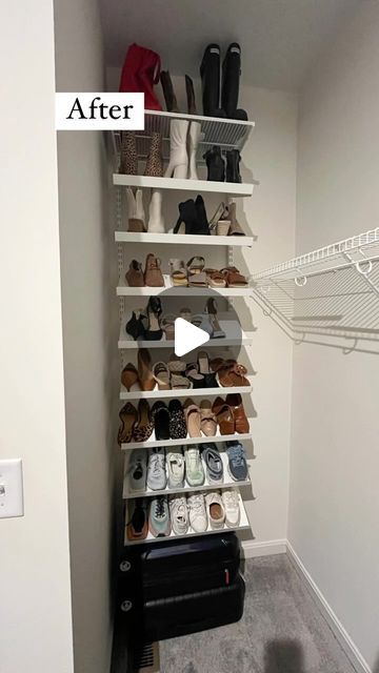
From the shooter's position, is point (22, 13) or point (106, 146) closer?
point (22, 13)

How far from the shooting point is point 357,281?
1167mm

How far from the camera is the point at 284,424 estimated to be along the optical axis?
1.71 m

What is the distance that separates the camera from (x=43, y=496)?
1.81 feet

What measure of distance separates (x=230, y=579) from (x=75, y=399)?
1.19 meters

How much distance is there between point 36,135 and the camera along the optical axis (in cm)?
51

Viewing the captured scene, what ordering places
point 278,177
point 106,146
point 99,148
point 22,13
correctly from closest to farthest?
point 22,13
point 99,148
point 106,146
point 278,177

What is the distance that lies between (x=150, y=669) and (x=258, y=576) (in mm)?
660

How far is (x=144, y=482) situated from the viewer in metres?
1.29

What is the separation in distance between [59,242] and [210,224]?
1.00 m

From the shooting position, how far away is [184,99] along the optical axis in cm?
148

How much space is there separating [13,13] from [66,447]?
730 millimetres

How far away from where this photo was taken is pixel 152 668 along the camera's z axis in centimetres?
117

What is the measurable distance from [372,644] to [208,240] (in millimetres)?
1607

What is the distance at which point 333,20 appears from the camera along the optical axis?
1.20 m

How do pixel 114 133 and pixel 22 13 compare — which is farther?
pixel 114 133

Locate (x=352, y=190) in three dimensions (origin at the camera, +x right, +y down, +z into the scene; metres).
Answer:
(0.63, -0.57, 1.19)

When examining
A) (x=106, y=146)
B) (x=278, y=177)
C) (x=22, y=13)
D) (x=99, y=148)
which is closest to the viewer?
(x=22, y=13)

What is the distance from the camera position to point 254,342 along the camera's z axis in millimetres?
1637

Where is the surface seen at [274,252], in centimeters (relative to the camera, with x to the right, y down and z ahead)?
(45, -44, 162)

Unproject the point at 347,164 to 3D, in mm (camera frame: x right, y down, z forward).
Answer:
(628, -682, 1212)

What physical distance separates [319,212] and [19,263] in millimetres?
1333

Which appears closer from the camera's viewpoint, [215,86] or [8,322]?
[8,322]
